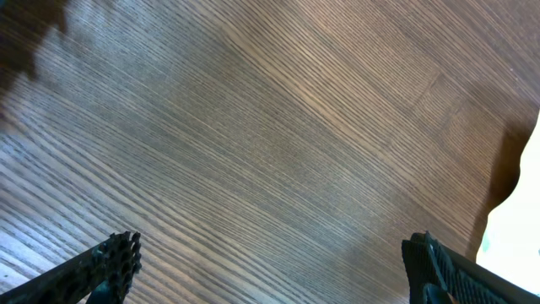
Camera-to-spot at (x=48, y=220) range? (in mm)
193
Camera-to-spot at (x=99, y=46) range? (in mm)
187
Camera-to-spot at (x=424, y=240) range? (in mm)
85
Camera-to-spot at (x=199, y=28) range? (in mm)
197
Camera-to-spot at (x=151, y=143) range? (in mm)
200
